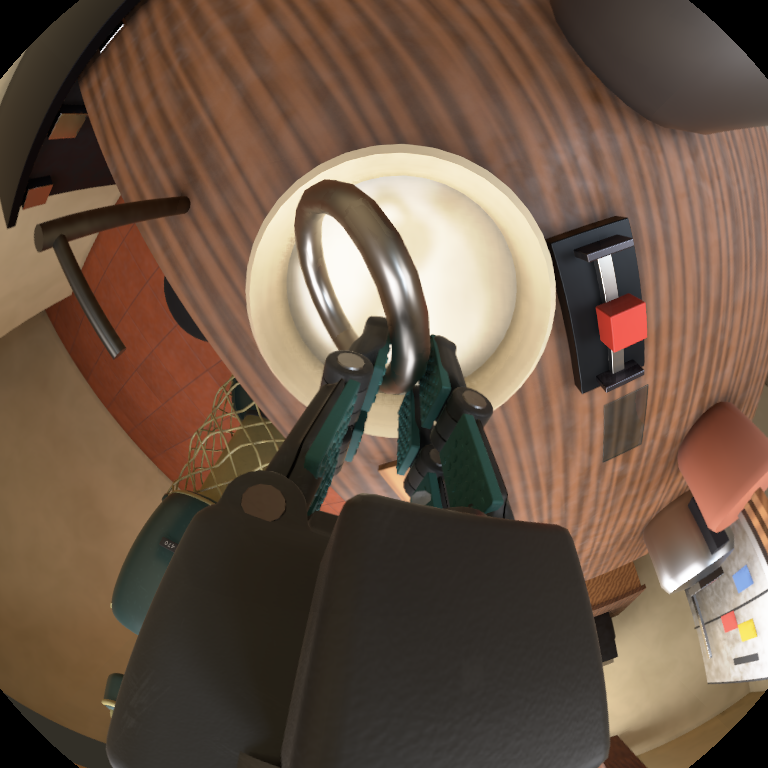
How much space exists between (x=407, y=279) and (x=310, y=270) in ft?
0.321

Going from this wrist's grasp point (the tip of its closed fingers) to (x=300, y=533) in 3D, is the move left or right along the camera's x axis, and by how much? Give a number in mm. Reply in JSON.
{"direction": "left", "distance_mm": 19}

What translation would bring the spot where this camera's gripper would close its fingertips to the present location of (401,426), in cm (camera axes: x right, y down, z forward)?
(0.3, 1.8, 0.6)

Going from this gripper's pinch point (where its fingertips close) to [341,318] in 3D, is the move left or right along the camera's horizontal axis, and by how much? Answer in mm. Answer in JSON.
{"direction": "left", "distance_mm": 32}

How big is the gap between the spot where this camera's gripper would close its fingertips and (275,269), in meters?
0.210

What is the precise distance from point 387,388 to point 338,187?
0.304 ft

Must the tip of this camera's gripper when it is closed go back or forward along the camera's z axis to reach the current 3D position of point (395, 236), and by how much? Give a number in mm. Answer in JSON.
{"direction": "back", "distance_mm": 45}

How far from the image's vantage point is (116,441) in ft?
6.432

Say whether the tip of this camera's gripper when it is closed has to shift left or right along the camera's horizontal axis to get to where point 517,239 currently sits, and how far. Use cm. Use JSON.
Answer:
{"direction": "right", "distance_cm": 11.4}

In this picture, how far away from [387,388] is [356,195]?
87mm

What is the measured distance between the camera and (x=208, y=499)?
74.0 cm

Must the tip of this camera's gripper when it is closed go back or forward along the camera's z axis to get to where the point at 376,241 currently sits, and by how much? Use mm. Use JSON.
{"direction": "back", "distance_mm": 47}

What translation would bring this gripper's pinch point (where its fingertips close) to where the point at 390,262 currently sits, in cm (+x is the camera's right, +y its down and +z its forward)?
(-0.3, -4.2, -4.5)

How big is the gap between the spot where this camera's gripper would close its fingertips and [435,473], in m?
0.045

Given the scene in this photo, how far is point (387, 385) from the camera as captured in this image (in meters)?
0.140

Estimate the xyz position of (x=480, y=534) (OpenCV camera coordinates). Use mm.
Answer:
(10, 16, 28)

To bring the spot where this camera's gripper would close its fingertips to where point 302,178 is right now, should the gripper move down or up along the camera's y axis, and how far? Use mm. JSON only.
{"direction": "up", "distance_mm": 172}

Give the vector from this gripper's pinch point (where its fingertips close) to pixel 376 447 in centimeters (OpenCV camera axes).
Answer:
(-1.8, 10.2, 34.2)

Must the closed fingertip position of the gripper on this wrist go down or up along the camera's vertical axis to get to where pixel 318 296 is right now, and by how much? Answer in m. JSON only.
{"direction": "up", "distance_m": 0.058}

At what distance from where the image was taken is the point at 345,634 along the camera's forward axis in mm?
17
